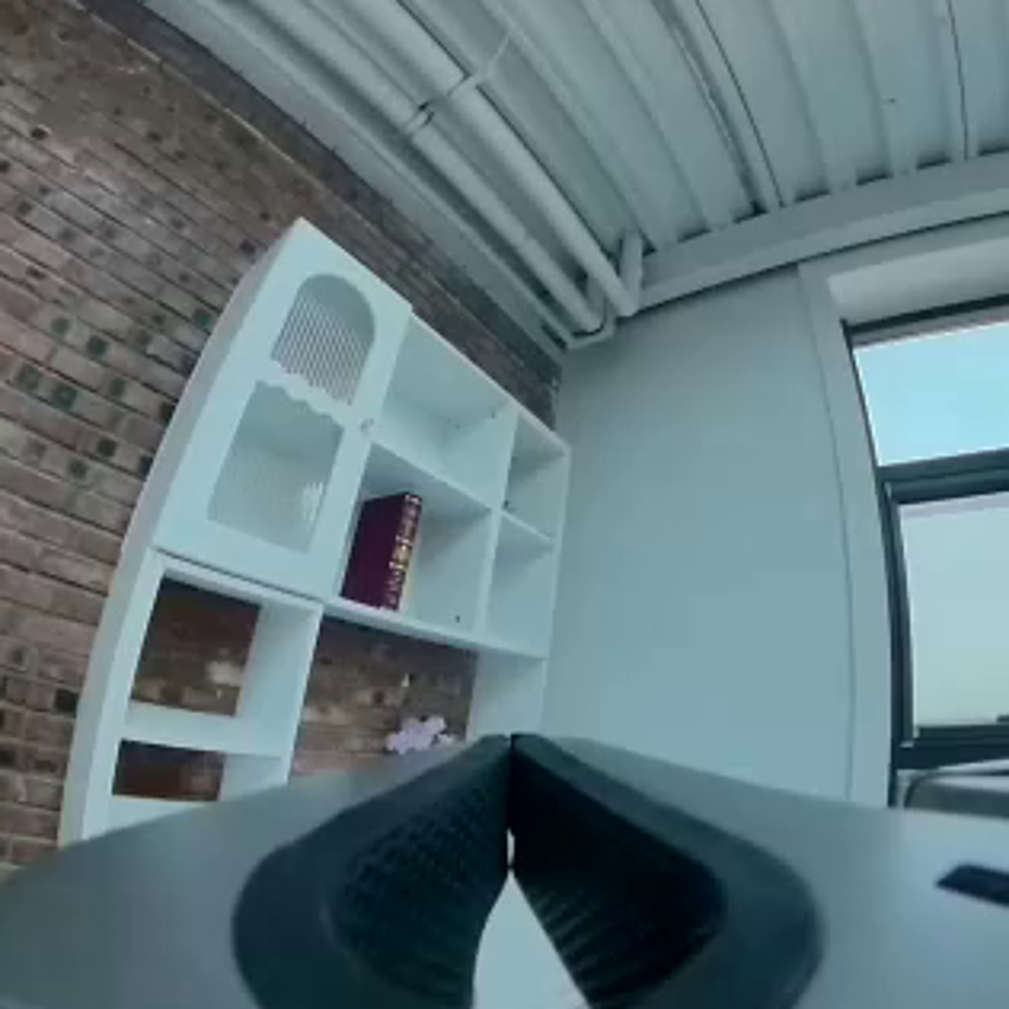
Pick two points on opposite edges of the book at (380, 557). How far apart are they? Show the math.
True size ≈ 24.4 cm
Endpoints: (370, 605), (394, 496)
Apparent size = √((394 − 370)² + (605 − 496)²) = 112 px
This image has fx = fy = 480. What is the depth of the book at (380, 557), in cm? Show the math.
Distance = focal length × true size ÷ apparent size = 480 × 24.4 ÷ 112 = 104.6 cm
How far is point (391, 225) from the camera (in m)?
1.423
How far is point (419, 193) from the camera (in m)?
1.345
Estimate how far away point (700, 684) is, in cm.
126.6
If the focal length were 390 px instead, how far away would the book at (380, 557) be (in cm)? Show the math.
Distance = focal length × true size ÷ apparent size = 390 × 24.4 ÷ 112 = 85.0 cm
